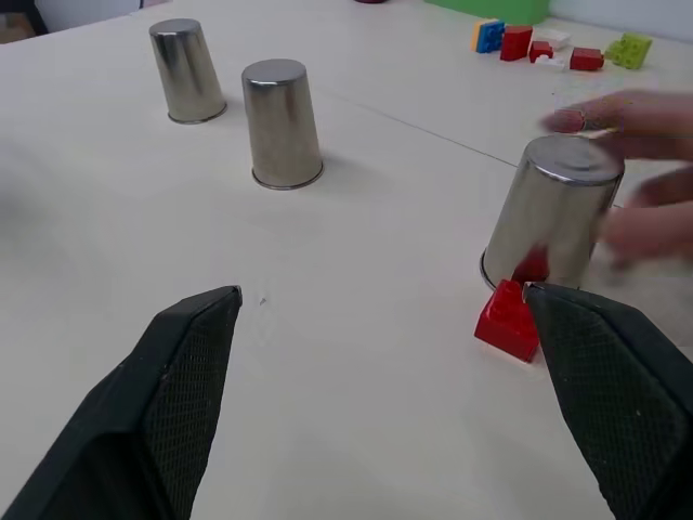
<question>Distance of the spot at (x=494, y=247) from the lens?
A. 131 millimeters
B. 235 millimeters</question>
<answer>B.</answer>
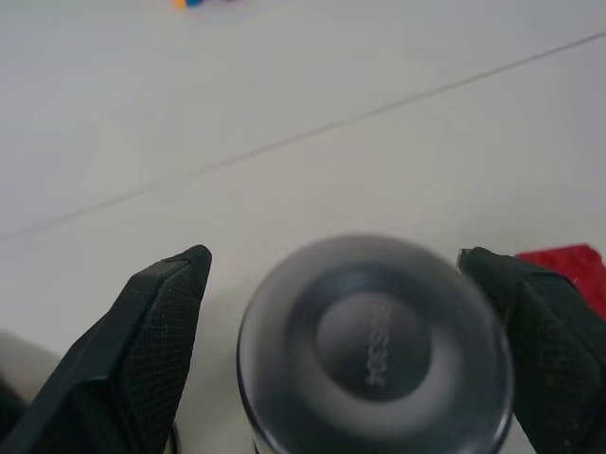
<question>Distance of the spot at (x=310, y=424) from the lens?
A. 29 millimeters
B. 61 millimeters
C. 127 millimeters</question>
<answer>B.</answer>
